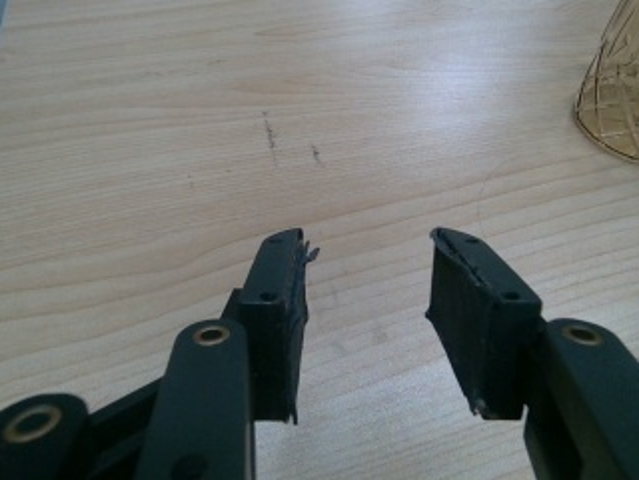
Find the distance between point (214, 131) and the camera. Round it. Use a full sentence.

Point (214, 131) has a depth from the camera of 0.23 meters.

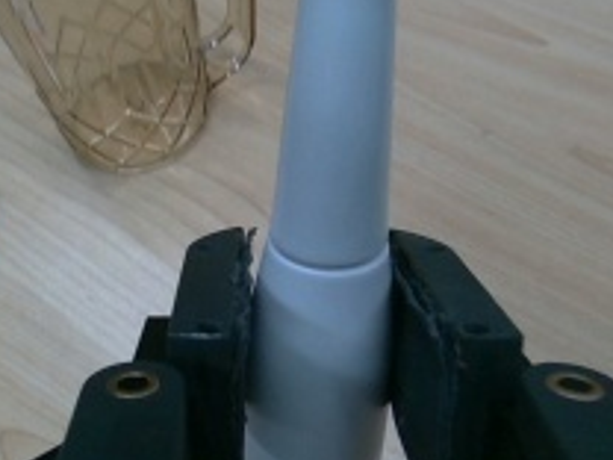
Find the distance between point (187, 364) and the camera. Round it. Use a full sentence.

Point (187, 364) has a depth from the camera of 0.08 meters.

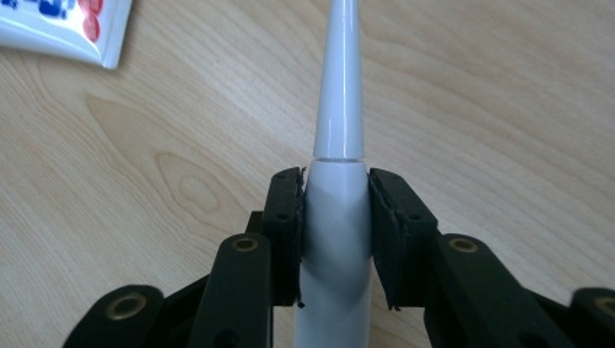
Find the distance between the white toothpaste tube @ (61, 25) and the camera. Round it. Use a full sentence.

The white toothpaste tube @ (61, 25) has a depth from the camera of 0.16 meters.

